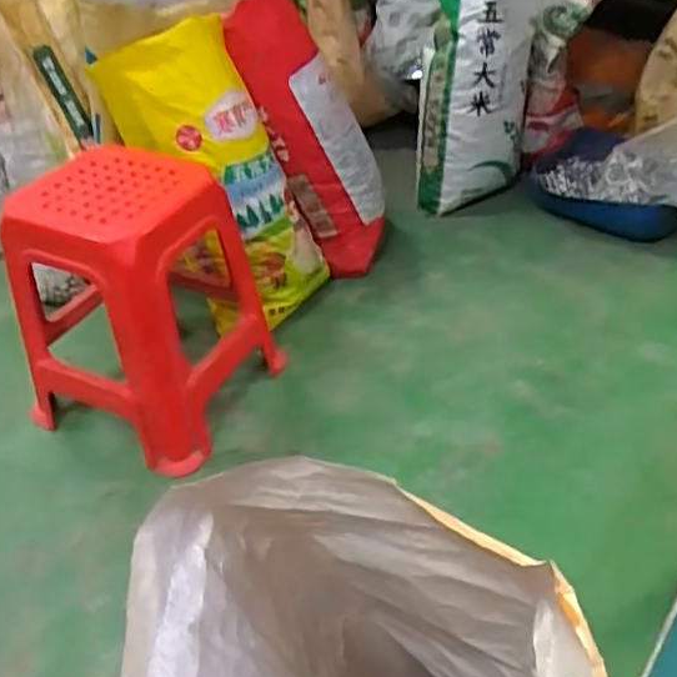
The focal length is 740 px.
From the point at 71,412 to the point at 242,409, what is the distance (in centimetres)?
36.0

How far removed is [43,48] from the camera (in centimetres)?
216.9

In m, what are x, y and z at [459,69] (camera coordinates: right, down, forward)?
(0.340, -0.755, 2.103)

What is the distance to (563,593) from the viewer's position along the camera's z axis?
410 millimetres

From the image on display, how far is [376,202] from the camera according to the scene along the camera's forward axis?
193.6cm

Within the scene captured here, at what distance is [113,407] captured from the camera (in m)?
1.40

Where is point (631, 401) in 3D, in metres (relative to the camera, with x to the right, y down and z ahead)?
(0.623, 0.134, 1.549)

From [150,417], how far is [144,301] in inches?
8.28

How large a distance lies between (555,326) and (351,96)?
1288 millimetres

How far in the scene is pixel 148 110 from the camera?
5.249ft

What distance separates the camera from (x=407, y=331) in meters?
1.79

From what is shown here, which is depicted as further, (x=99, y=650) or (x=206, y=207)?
(x=206, y=207)

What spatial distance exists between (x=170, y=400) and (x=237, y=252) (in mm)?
391

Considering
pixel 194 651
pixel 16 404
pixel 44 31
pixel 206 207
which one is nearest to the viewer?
pixel 194 651

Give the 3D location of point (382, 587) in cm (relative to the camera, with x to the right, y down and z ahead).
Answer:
(3.7, 20.9, 61.0)

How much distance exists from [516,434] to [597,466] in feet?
0.64

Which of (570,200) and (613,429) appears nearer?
(613,429)

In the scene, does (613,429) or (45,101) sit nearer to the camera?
(613,429)

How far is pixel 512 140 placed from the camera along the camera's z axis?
6.806ft

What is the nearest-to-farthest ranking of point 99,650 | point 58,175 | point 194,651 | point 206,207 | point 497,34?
point 194,651, point 99,650, point 206,207, point 58,175, point 497,34

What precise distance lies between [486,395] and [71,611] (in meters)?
0.92

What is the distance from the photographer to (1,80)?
2097 millimetres

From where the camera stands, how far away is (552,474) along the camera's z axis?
1.35 metres
